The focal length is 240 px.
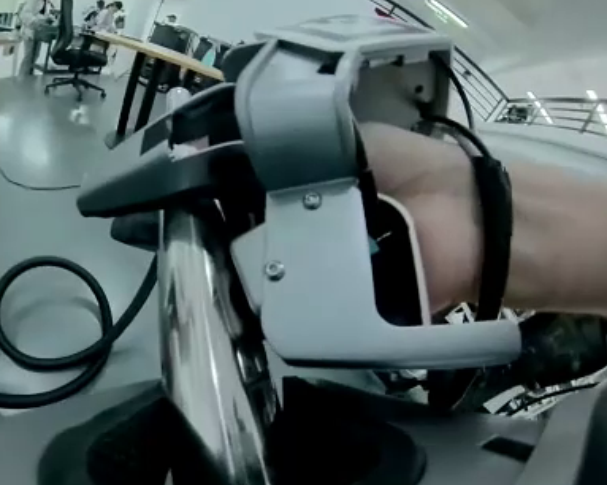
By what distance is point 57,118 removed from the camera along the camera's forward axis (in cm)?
118.5

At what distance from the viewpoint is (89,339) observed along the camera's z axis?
54.7cm

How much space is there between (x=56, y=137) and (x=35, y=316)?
144.6 centimetres

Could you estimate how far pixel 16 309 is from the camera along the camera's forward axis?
0.408 metres

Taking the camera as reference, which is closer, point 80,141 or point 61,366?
point 61,366

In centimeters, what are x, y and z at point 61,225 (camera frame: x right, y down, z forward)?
(-106.1, -10.3, 72.1)

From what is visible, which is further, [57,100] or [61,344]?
[57,100]

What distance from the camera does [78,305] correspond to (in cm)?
59.0

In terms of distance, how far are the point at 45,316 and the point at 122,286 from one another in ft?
1.065

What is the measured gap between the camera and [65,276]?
2.013ft

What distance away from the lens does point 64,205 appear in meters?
0.791

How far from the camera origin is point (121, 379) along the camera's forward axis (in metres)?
0.540

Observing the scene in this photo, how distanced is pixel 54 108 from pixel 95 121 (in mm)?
451

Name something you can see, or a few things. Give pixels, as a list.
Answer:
- chrome wand (211, 338)

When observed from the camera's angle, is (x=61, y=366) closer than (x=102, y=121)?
Yes

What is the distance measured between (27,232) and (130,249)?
0.486m

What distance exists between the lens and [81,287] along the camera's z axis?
636 millimetres

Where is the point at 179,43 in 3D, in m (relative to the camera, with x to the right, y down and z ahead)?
(-1.642, -3.134, 2.788)
